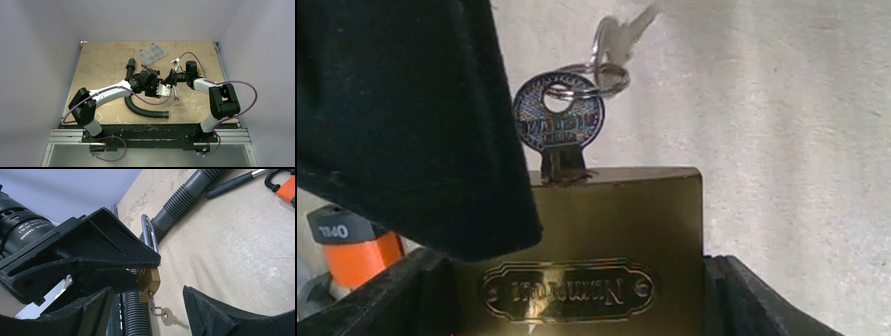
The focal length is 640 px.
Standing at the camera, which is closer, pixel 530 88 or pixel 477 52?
pixel 477 52

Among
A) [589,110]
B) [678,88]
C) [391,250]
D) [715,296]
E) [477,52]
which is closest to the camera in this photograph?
[477,52]

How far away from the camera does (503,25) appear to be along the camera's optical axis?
0.273 metres

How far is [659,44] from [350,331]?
0.582ft

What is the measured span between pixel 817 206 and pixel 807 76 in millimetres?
48

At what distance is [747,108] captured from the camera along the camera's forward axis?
0.234m

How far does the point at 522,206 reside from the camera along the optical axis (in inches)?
3.62

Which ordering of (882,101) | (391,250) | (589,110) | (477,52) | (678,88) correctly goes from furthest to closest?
(391,250)
(678,88)
(882,101)
(589,110)
(477,52)

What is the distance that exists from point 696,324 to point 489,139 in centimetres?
7.2

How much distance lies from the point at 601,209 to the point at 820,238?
132mm

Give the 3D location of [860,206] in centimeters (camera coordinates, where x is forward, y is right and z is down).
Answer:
(22.5, 9.5, 1.4)

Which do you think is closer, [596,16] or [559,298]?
[559,298]

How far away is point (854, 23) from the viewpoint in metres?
0.211

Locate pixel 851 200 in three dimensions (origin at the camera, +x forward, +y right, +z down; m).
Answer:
(0.226, 0.092, 0.012)

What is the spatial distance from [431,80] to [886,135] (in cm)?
18.1

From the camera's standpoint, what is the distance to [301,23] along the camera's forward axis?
7.5cm

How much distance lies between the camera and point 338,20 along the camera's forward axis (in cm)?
7.5

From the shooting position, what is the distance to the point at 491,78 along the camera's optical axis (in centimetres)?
8.2

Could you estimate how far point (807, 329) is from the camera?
0.094 meters

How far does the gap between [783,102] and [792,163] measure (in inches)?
0.89

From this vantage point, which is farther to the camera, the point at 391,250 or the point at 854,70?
the point at 391,250

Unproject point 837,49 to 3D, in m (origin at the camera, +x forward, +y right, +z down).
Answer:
(0.216, 0.083, -0.041)

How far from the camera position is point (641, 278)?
13.5 cm
